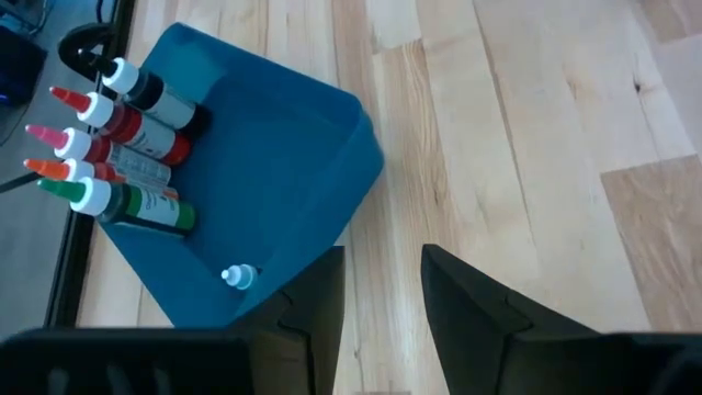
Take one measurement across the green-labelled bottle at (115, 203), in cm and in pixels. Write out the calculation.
True size: about 3.0 cm
Edge pixels: (112, 222), (119, 185)
Size in pixels = sqrt((119 - 112)^2 + (222 - 185)^2) = 38 px
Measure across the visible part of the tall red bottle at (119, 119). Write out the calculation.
True size: about 3.1 cm
Edge pixels: (111, 138), (126, 106)
Size in pixels = sqrt((126 - 111)^2 + (138 - 106)^2) = 35 px
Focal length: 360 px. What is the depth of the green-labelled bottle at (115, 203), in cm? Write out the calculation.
Distance from the camera = focal length * true size / size in pixels = 360 * 3.0 / 38 = 28.4 cm
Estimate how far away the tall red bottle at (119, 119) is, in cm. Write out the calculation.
Distance from the camera = focal length * true size / size in pixels = 360 * 3.1 / 35 = 31.9 cm
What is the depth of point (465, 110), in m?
0.257
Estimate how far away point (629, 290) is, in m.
0.188
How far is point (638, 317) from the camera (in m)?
0.183
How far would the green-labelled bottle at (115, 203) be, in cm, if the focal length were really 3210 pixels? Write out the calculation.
Distance from the camera = focal length * true size / size in pixels = 3210 * 3.0 / 38 = 253.4 cm
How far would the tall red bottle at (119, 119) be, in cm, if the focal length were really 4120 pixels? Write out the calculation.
Distance from the camera = focal length * true size / size in pixels = 4120 * 3.1 / 35 = 364.9 cm
